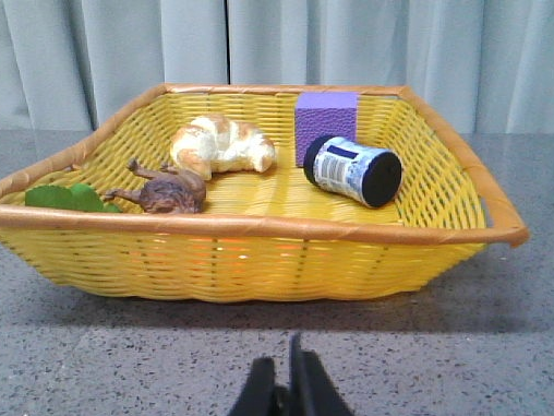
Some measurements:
Measured horizontally, which is nearer the right border of the photo: the croissant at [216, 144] or the purple block at [322, 114]?
The purple block
Would moving the gripper leftward in the image take it from the purple block at [322, 114] toward the croissant?
Yes
